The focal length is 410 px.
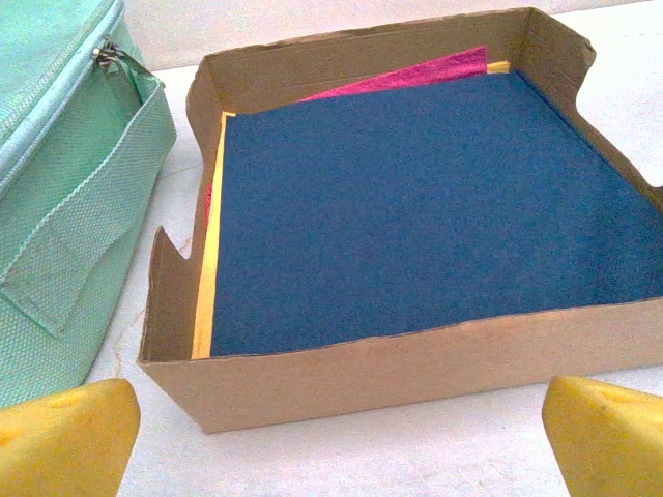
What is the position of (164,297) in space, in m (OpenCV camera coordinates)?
(-0.059, 0.017, 0.142)

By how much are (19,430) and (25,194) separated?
104 millimetres

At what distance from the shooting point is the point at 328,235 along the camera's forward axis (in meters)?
0.197

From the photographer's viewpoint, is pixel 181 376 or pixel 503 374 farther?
pixel 503 374

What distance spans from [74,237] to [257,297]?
77 millimetres

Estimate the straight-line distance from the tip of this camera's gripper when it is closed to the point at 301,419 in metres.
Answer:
0.067

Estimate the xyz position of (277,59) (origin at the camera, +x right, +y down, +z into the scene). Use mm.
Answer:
(-34, -118, 253)

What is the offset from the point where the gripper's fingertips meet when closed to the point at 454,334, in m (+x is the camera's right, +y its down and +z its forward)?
(0.032, -0.011, 0.019)

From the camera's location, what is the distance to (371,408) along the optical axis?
5.93 inches

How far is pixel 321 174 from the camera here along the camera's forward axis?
226mm

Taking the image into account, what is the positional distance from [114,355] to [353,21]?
1.209ft

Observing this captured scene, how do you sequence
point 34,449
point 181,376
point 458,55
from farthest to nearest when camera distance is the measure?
point 458,55 → point 181,376 → point 34,449

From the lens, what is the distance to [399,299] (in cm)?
17.2

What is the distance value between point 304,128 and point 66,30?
0.433 ft

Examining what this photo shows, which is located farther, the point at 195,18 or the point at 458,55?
the point at 195,18

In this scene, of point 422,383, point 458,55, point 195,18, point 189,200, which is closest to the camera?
point 422,383

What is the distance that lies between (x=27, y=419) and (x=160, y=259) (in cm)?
7.9

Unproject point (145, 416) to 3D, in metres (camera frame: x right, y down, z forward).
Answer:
(-0.075, 0.068, 0.162)

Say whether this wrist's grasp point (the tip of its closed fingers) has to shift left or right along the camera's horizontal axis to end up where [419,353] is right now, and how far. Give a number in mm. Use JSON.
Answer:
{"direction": "right", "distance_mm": 24}

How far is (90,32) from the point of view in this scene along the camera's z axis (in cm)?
20.2

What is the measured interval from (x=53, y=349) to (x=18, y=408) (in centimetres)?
9.1

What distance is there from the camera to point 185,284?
0.166 metres

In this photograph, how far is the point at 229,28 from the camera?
0.391 meters

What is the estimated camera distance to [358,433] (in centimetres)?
15.0

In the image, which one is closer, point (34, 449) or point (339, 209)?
point (34, 449)

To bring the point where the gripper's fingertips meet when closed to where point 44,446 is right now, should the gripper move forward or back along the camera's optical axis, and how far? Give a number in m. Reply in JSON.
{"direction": "back", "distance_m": 0.027}

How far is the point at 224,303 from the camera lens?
177 mm
